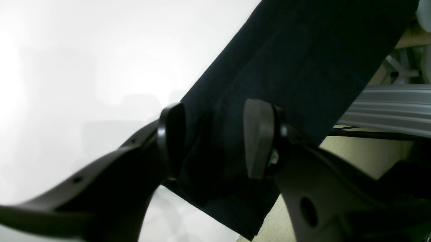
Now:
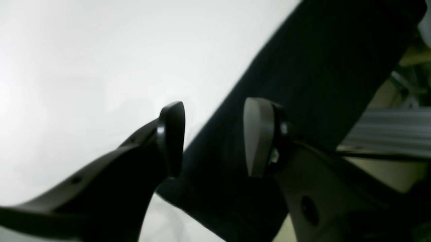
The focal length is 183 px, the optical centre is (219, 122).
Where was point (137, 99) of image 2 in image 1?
[105, 61]
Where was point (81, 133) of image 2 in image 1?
[33, 103]
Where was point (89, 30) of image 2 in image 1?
out of view
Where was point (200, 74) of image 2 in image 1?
[185, 34]
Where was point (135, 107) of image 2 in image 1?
[102, 72]
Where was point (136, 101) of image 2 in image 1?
[104, 64]
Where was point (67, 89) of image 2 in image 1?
[8, 44]
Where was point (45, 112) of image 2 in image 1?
out of view
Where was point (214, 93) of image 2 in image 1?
[203, 59]
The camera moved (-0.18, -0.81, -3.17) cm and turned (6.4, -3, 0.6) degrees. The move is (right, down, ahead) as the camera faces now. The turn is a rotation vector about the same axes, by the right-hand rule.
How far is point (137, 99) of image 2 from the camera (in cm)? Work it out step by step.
Match in image 1: (105, 61)
Lens distortion: small
Corrected for the turn = (105, 61) rotated by (-6.4, 3, -0.6) degrees = (120, 86)
Parallax in x = 120 − 137 = -17 px
Pixels from centre = 120 − 219 = -99 px
Depth = (focal length × move right − pixels from centre × move ahead) / parallax = (183 × (-0.18) − (-99) × (-3.17)) / (-17) = (-32.94 − 313.83) / (-17) = -346.77 / (-17) = 20.4 cm
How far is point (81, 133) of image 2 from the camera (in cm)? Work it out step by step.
Match in image 1: (33, 103)
Lens distortion: small
Corrected for the turn = (33, 103) rotated by (-6.4, 3, -0.6) degrees = (52, 126)
Parallax in x = 52 − 81 = -29 px
Pixels from centre = 52 − 219 = -167 px
Depth = (focal length × move right − pixels from centre × move ahead) / parallax = (183 × (-0.18) − (-167) × (-3.17)) / (-29) = (-32.94 − 529.39) / (-29) = -562.33 / (-29) = 19.4 cm
